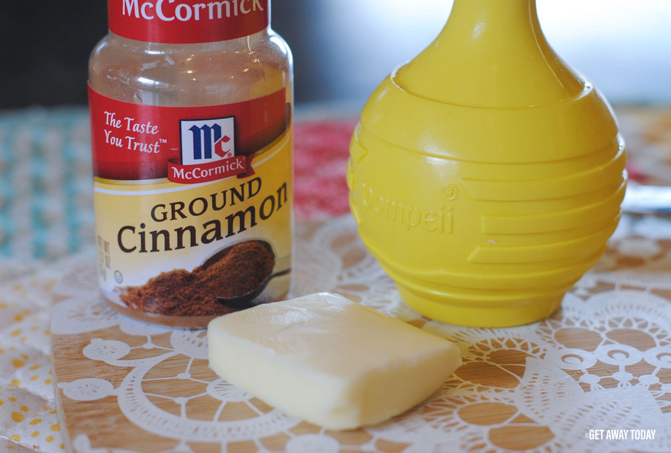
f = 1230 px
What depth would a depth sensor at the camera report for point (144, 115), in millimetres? 262
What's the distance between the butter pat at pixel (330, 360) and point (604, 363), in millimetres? 67
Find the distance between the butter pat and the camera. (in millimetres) 241
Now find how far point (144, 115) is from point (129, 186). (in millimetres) 17
